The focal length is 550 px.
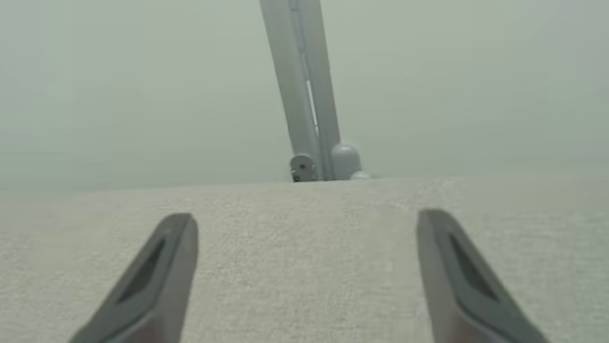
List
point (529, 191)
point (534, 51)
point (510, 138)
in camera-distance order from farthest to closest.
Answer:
point (510, 138)
point (534, 51)
point (529, 191)

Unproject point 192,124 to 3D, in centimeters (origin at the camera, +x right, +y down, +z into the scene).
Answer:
(-16.7, -7.0, 82.5)

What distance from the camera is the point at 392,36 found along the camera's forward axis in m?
0.712

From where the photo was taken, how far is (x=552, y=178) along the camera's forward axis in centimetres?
44.1

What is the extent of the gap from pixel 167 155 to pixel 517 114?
1.676 ft

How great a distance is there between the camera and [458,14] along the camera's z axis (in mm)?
678

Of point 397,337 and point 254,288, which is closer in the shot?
point 397,337

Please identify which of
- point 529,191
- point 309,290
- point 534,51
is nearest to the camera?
point 309,290

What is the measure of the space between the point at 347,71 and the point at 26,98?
51.1cm

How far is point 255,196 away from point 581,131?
46.9 centimetres

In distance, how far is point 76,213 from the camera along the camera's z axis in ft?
1.663

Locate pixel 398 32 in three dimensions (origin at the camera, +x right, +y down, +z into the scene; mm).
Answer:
(118, -176, 707)

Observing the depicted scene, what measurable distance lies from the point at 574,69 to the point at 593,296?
442 millimetres

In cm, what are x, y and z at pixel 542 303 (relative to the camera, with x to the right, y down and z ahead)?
(13.6, 7.6, 32.0)

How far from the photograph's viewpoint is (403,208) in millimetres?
431

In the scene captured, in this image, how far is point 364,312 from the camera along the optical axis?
33.1 centimetres

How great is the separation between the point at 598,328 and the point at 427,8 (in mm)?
478

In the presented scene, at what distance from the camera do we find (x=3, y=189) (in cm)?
98.0

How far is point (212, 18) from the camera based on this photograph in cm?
73.4

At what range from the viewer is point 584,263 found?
345mm

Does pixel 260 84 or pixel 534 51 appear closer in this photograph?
pixel 534 51

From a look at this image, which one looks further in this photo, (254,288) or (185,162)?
(185,162)

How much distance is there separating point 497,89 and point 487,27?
83 mm
